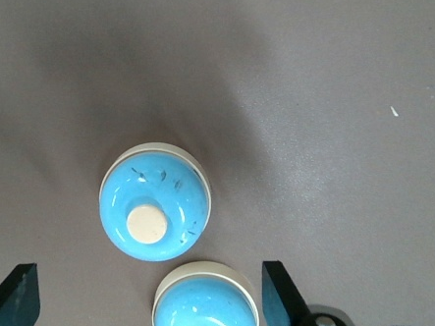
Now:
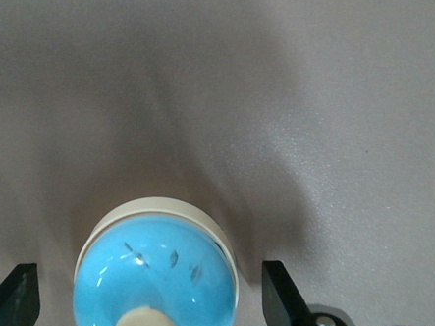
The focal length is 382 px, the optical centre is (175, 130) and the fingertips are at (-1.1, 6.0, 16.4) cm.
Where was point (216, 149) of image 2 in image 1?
[198, 108]
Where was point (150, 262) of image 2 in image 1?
[148, 178]
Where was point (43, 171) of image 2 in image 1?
[78, 126]
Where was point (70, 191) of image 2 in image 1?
[95, 140]
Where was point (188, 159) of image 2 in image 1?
[175, 115]
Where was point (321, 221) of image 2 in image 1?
[270, 153]
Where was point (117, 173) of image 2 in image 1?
[127, 126]
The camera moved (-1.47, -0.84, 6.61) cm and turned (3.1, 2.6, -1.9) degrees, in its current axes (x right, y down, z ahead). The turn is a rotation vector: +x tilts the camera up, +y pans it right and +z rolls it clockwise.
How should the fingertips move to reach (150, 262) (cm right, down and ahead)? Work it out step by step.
Same point in image 1: (148, 178)
Lens distortion: small
With the camera's turn undone = (148, 178) rotated by (-3.1, -2.6, 1.9) degrees = (128, 198)
Disparity in y = 198 - 262 = -64 px
Pixels from centre = 198 - 130 = 68 px
Depth = (focal length · move down - pixels from centre · move ahead) / disparity = (382 · (-0.84) - 68 · 6.61) / (-64) = (-320.88 - 449.48) / (-64) = -770.36 / (-64) = 12.0 cm
Right of the camera = (x - centre x) · depth / focal length = (150 - 175) · 12.0 / 382 = -0.8 cm
Down from the camera = (y - centre y) · depth / focal length = (262 - 130) · 12.0 / 382 = 4.1 cm
From the fingertips = (right, down, depth) - fingertips = (-0.8, 4.1, 12.0) - (-1.1, 6.0, 16.4) = (0.3, -1.9, -4.4) cm
Is that point where the fingertips would close? no
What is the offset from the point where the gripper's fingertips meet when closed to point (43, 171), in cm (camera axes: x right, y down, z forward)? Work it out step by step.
Same point in image 1: (78, 126)
Lens distortion: small
With the camera's turn undone = (78, 126) rotated by (-3.1, -2.6, 1.9) degrees = (59, 143)
Disparity in y = 143 - 171 = -28 px
Pixels from centre = 143 - 130 = 13 px
Depth = (focal length · move down - pixels from centre · move ahead) / disparity = (382 · (-0.84) - 13 · 6.61) / (-28) = (-320.88 - 85.93) / (-28) = -406.81 / (-28) = 14.5 cm
Right of the camera = (x - centre x) · depth / focal length = (43 - 175) · 14.5 / 382 = -5.0 cm
Down from the camera = (y - centre y) · depth / focal length = (171 - 130) · 14.5 / 382 = 1.6 cm
From the fingertips = (right, down, depth) - fingertips = (-5.0, 1.6, 14.5) - (-1.1, 6.0, 16.4) = (-3.9, -4.4, -1.9) cm
Is that point where the fingertips would close? no
